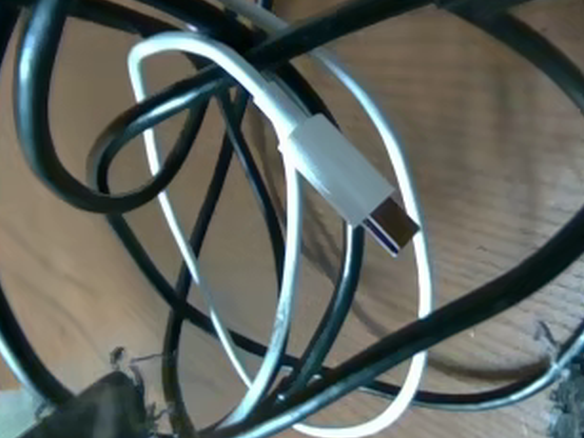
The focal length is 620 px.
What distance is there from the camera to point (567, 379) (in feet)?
0.288

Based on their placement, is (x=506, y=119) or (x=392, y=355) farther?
(x=506, y=119)

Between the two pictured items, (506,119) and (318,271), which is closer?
(506,119)

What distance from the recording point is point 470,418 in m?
0.175

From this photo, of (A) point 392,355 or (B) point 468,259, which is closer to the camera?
(A) point 392,355

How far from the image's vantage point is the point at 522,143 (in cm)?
13.4

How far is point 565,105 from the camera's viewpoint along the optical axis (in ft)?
0.404

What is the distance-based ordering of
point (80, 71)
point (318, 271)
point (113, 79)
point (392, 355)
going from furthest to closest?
1. point (80, 71)
2. point (113, 79)
3. point (318, 271)
4. point (392, 355)

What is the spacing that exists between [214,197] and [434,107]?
0.400 feet

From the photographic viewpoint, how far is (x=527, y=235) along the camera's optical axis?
0.140 m

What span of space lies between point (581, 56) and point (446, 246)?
62 mm

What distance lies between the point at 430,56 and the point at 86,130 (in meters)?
0.253

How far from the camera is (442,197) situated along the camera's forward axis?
0.157 meters

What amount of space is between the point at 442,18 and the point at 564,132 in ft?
0.128

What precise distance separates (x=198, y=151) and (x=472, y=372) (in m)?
0.141

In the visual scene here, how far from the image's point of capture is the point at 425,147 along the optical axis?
0.516ft

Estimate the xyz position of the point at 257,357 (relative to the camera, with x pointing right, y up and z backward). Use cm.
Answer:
(-1.4, -5.9, -27.0)

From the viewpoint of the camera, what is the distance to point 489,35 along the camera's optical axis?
0.132m

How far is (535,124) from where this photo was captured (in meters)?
0.130

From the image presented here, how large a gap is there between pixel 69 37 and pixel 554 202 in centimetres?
27.9

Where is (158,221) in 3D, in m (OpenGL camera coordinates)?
(-0.065, -0.001, -0.311)

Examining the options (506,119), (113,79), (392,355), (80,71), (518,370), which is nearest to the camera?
(392,355)

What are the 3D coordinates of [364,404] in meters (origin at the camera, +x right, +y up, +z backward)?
(0.026, -0.064, -0.215)
